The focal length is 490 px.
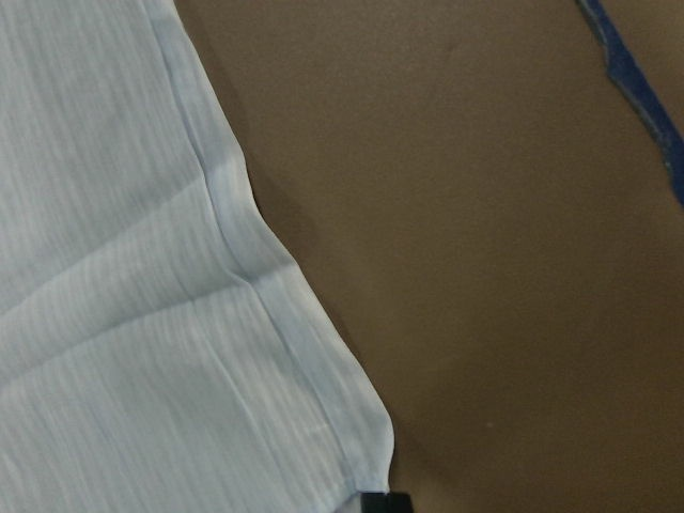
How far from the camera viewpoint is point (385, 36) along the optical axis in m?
0.177

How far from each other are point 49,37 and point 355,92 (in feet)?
0.442

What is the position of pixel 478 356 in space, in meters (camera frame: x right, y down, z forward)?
(0.044, 0.033, 0.163)

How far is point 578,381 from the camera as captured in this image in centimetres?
15.6

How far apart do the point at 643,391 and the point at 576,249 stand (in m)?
0.048

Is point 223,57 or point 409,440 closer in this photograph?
point 409,440

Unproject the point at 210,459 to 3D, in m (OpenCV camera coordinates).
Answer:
(-0.048, 0.074, 0.178)

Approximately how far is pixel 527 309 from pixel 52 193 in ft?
0.612

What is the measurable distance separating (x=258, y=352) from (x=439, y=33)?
0.129 m

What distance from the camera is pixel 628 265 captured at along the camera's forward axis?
15.5cm

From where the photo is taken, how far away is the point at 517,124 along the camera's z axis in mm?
165

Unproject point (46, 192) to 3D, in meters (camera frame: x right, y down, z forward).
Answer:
(-0.121, -0.025, 0.201)

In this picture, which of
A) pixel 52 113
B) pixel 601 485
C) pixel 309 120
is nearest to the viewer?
pixel 601 485

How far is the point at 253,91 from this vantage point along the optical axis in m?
0.186

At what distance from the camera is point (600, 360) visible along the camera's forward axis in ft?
0.509

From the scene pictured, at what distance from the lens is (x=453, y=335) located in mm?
165

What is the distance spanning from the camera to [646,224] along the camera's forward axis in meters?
0.155

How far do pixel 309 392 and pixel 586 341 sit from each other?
9.2cm

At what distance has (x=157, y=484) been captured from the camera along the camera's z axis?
18.2 centimetres

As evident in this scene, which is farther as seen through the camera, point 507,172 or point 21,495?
point 21,495

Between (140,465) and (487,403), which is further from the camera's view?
(140,465)

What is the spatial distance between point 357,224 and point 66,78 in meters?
0.137

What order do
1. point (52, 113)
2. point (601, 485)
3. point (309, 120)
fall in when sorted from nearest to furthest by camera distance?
1. point (601, 485)
2. point (309, 120)
3. point (52, 113)
